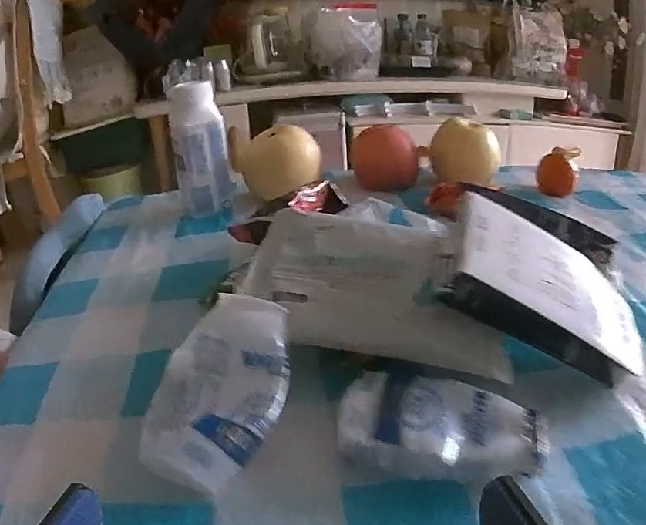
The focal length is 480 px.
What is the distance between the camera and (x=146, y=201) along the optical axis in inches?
20.56

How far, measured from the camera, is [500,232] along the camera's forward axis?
21.9 cm

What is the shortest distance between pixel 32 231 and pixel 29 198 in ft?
1.649

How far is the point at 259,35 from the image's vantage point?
1306 millimetres

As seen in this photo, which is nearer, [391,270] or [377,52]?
[391,270]

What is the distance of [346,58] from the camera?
4.431 feet

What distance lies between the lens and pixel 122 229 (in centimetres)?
45.5

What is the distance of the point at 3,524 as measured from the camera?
16.0 centimetres

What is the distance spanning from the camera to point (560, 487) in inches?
6.92

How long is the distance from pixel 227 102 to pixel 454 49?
84.8cm

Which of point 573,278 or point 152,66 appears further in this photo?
point 152,66

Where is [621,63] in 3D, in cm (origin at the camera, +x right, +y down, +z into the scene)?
(126.7, -91.5, 160.5)

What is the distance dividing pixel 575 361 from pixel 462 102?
4.791 feet

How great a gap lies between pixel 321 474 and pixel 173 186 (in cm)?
140.5

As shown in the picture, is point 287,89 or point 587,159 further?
point 587,159

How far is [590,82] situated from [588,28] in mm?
238

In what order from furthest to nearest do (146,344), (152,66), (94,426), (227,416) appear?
1. (152,66)
2. (146,344)
3. (94,426)
4. (227,416)

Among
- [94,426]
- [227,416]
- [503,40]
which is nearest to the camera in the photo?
[227,416]

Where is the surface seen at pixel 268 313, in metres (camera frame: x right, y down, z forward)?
(-0.025, 0.023, 0.214)

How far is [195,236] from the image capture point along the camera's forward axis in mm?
423

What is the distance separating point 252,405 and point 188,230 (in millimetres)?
280

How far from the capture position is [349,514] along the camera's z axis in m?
0.173

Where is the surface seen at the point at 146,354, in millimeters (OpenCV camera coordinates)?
(-108, 54, 272)
